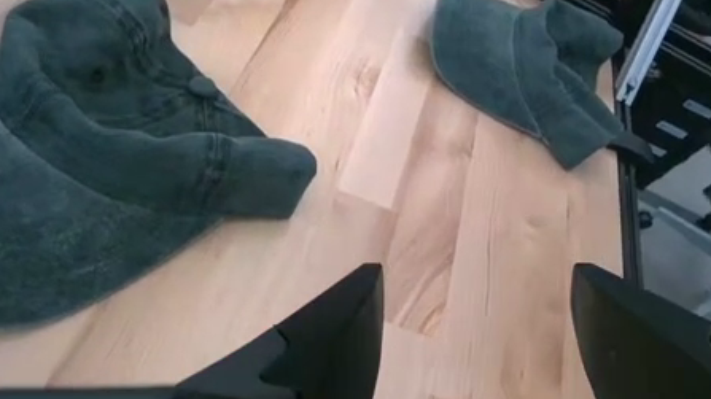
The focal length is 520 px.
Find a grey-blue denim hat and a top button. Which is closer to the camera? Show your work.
Grey-blue denim hat: at (96, 154), depth ~ 24.5 cm
Top button: at (201, 85), depth ~ 33.4 cm
Depths: 24.5 < 33.4
Closer: grey-blue denim hat
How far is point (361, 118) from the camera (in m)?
0.39
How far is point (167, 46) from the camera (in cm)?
33.7
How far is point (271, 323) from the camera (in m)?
0.29
